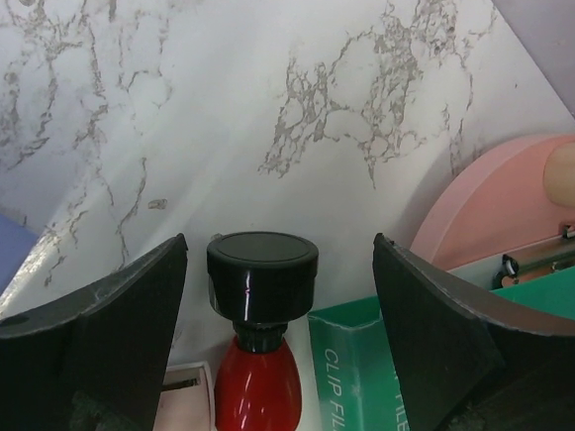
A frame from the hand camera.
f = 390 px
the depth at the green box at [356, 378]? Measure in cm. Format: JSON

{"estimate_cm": 13.4}

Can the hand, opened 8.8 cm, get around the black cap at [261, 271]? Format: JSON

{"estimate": true}

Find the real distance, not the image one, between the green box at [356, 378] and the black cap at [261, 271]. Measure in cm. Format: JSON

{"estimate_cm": 5.1}

